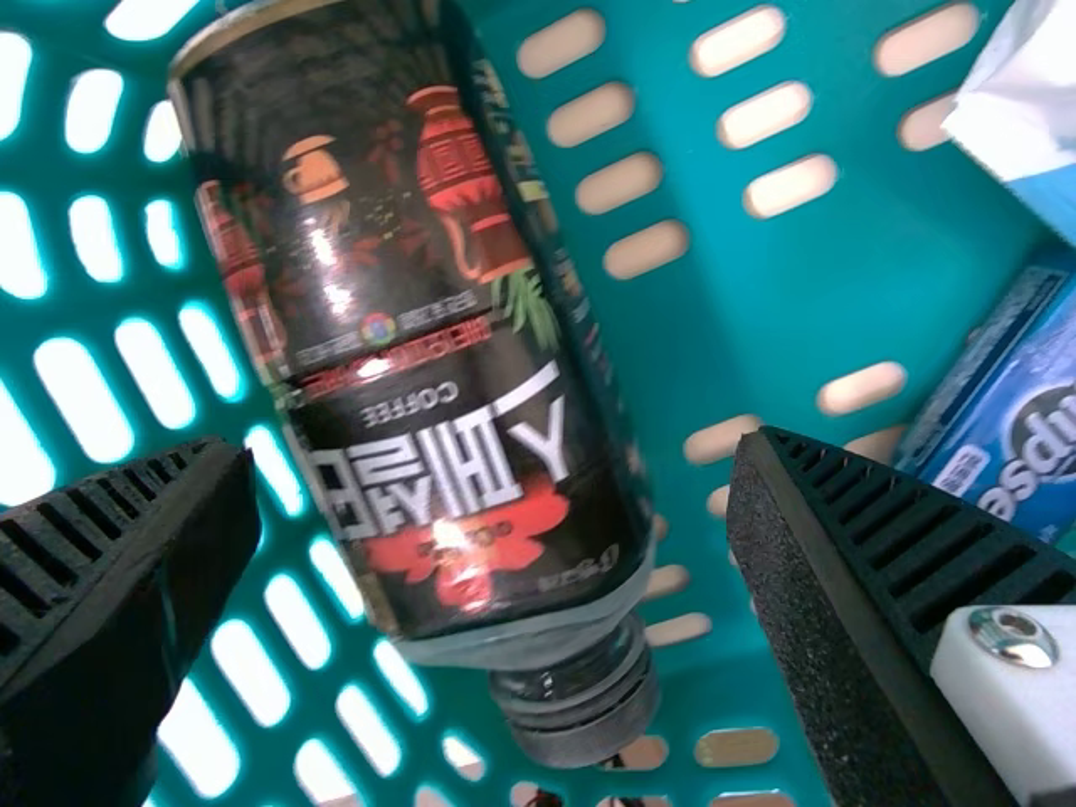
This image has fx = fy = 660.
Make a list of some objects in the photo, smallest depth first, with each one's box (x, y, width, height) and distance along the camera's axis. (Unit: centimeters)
- white plastic wrapper: [945, 0, 131, 244]; 11.9 cm
- blue gum package: [894, 249, 182, 304]; 14.6 cm
- teal plastic basket: [0, 0, 1041, 807]; 16.1 cm

